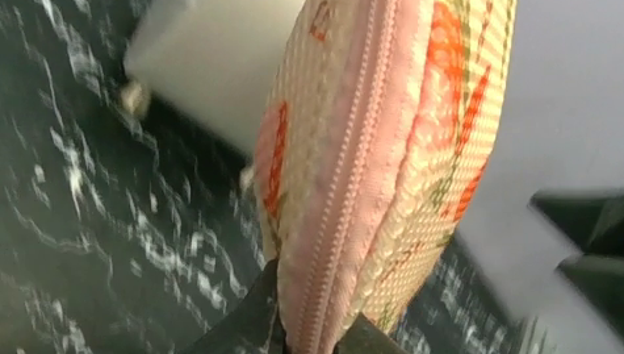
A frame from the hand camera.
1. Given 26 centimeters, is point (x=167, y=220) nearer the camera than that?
No.
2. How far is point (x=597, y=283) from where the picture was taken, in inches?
13.9 inches.
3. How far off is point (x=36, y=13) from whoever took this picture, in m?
0.453 meters.
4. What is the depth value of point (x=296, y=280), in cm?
9.2 centimeters.
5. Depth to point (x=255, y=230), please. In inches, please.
20.6 inches.
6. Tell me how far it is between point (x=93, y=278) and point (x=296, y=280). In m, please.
0.340 meters.
